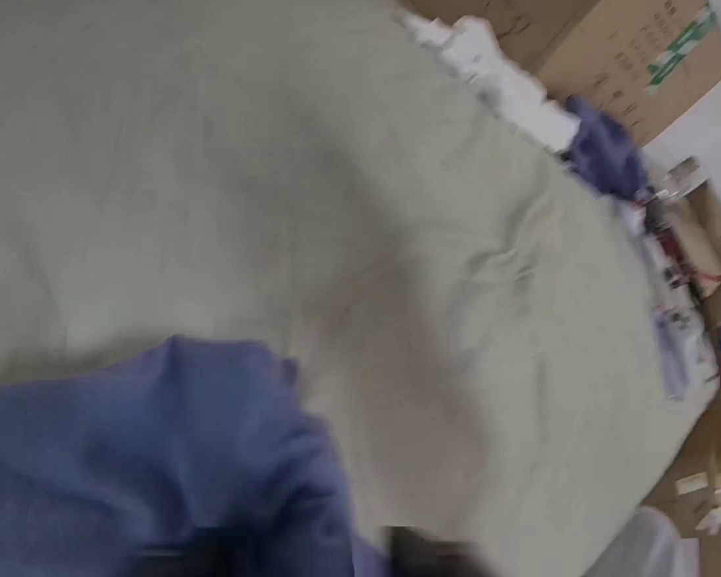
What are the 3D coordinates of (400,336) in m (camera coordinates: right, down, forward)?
(0.023, 0.027, 0.217)

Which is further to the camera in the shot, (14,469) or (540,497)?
(540,497)

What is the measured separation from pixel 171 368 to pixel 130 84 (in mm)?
247

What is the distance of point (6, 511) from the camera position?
0.08 meters

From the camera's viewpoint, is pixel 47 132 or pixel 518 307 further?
pixel 518 307

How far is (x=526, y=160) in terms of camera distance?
0.45 metres

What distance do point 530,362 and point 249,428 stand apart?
0.21m

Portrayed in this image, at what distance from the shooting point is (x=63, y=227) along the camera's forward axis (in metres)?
0.16

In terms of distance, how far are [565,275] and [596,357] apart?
0.09m

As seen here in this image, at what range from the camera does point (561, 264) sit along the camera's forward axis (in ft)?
1.17

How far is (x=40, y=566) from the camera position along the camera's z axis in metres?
0.08

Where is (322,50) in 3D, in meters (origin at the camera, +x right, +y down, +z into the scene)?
(-0.033, -0.276, 0.376)

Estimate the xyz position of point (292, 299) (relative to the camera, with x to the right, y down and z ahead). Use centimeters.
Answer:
(-3.6, 0.6, 19.6)

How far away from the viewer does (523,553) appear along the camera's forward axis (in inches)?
7.39

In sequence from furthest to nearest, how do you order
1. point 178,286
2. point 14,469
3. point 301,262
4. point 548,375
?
1. point 548,375
2. point 301,262
3. point 178,286
4. point 14,469

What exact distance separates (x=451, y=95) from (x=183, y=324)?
44.9 cm

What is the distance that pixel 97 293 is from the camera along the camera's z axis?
0.499 ft

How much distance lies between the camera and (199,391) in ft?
0.46

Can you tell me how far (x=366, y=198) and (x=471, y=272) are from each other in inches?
3.70

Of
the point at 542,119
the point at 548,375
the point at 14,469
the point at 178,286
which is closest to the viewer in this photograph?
the point at 14,469

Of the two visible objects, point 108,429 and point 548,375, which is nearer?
point 108,429

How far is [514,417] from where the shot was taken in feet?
0.75

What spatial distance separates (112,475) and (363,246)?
0.621 ft
